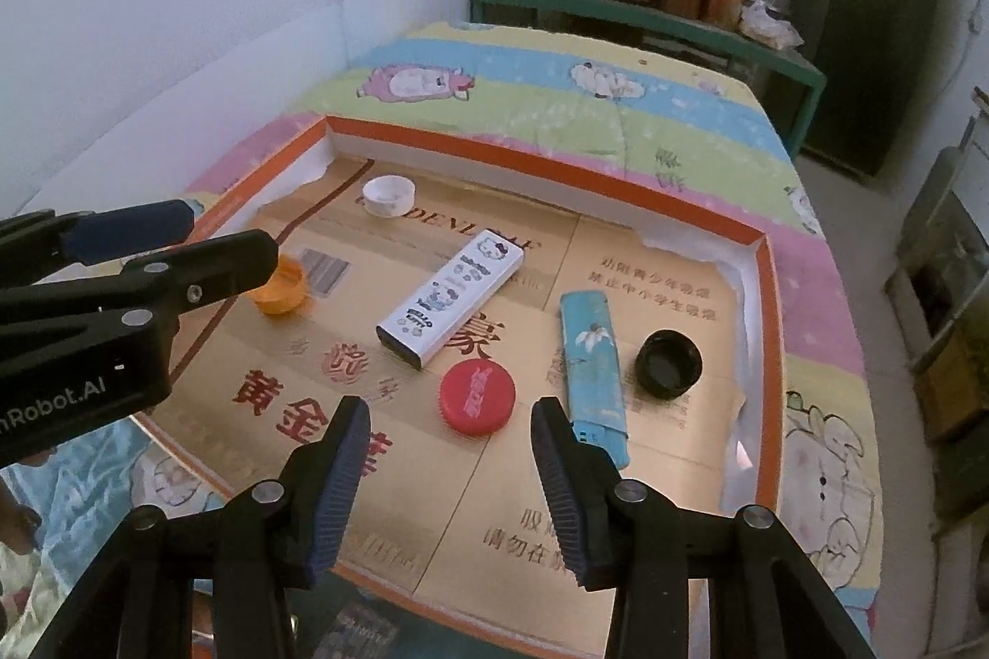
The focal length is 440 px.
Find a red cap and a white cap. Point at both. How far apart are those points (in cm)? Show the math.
Red cap: pixel (477, 396), depth: about 16.3 cm
White cap: pixel (388, 195), depth: about 25.2 cm
Difference across the image: about 10.7 cm
Depth difference = 25.2 - 16.3 = 8.9 cm
Total distance = sqrt(difference across the image^2 + depth difference^2) = sqrt(10.7^2 + 8.9^2) = 13.9 cm
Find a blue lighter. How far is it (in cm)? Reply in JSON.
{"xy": [593, 368], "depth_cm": 17.1}
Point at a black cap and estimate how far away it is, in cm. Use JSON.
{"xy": [668, 363], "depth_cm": 17.7}
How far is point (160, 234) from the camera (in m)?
0.149
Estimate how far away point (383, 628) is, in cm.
10.6
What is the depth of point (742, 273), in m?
0.215
